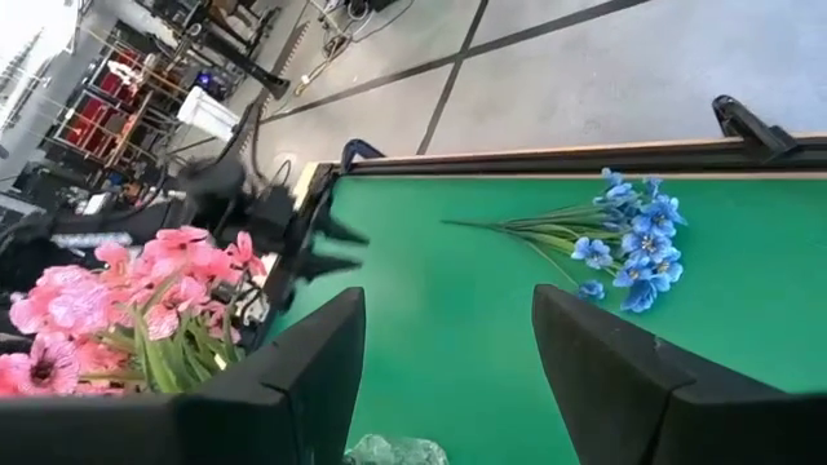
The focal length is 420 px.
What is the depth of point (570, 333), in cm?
8.9
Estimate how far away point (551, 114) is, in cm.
167.6
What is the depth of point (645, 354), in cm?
6.7
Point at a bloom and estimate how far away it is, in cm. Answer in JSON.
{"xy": [592, 251], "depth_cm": 37.6}
